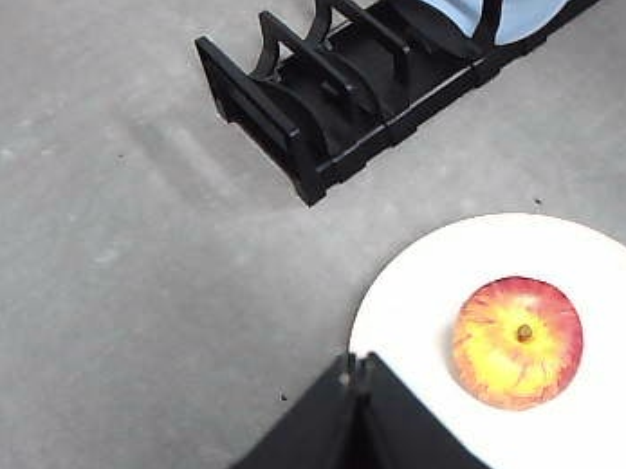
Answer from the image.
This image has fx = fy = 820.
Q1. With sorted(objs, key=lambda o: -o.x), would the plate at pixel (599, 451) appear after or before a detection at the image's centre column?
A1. Before.

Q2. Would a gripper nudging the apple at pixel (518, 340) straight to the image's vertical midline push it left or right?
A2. Left.

